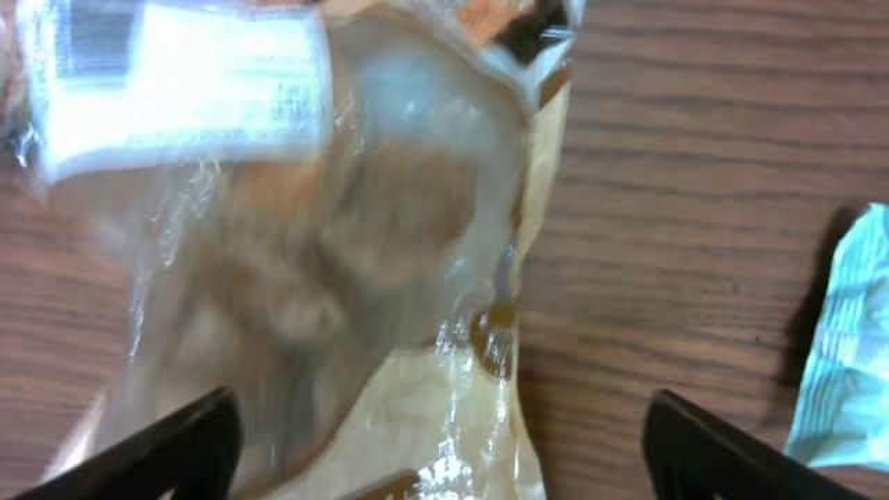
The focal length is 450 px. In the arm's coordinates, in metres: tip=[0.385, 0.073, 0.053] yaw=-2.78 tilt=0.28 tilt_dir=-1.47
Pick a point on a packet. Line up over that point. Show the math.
Packet: pixel (841, 422)
Going straight down, the gripper lands at: (428, 324)
Gap right in the image ≈ 0.130 m
Gap up in the image ≈ -0.028 m
Image right, in the arm's axes = (cos(yaw), sin(yaw)) = (cos(-2.78), sin(-2.78)) = (-0.935, -0.354)
Image up, in the arm's axes = (-sin(yaw), cos(yaw)) = (0.354, -0.935)
Move = gap right × image right + gap up × image up = 0.130 × (-0.935, -0.354) + (-0.028) × (0.354, -0.935) = (-0.131, -0.020) m
New position = tip + move = (0.385, 0.073) + (-0.131, -0.020) = (0.254, 0.053) m
Distance to move = √((-0.131)² + (-0.020)²) = 0.133 m
Already lined up (within 0.02 m)? 0.133 ≥ 0.02, so no
